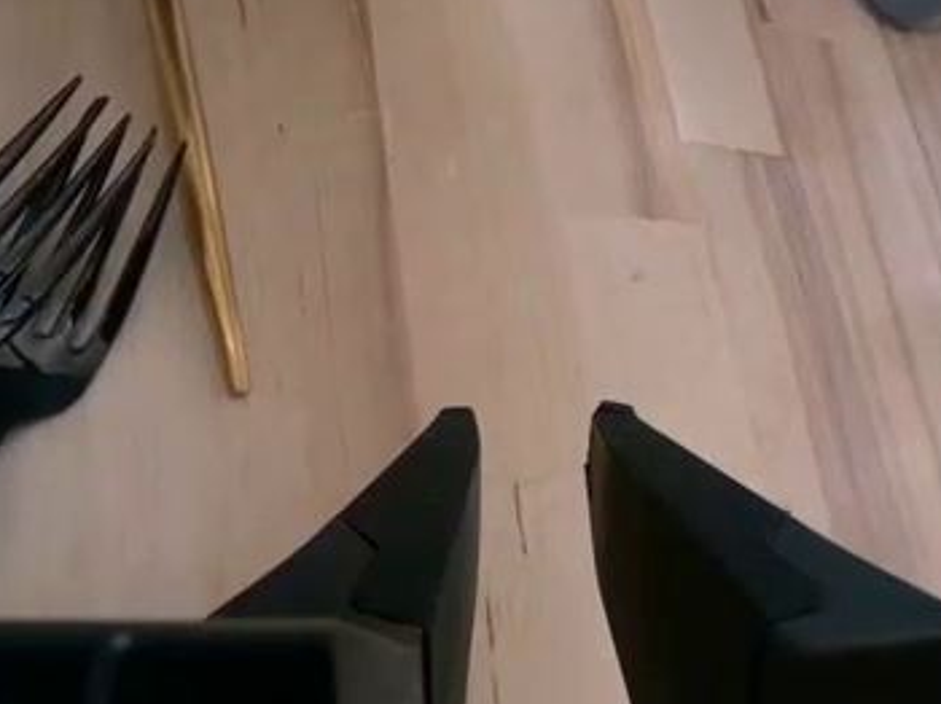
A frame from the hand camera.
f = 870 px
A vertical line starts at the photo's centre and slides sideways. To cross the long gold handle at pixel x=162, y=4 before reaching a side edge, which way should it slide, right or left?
left
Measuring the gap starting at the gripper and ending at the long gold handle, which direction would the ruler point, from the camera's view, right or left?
left
